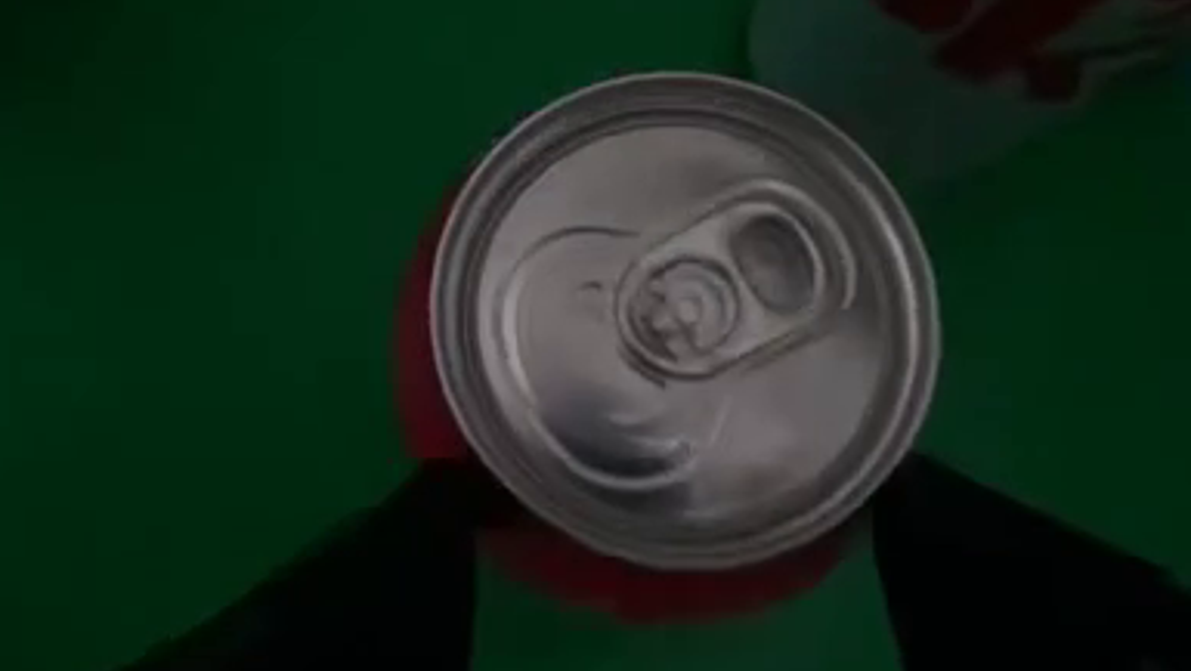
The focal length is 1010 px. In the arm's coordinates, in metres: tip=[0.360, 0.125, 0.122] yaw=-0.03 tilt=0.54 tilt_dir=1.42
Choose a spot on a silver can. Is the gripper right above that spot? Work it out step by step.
Silver can: pixel (685, 301)
Spot straight below the gripper: (665, 506)
Offset right in the picture ≈ -0.001 m
Offset up in the picture ≈ 0.020 m
Picture right, in the arm's axes = (cos(yaw), sin(yaw)) = (cos(-0.03), sin(-0.03)) = (1.000, -0.030)
Picture up, in the arm's axes = (-sin(yaw), cos(yaw)) = (0.030, 1.000)
Move = offset right × picture right + offset up × picture up = -0.001 × (1.000, -0.030) + 0.020 × (0.030, 1.000) = (0.000, 0.020) m
New position = tip + move = (0.360, 0.125) + (0.000, 0.020) = (0.360, 0.145) m
Length of the move = √(0.000² + 0.020²) = 0.02000 m
Lined up (within 0.02 m)? 0.02000 ≥ 0.02, so no
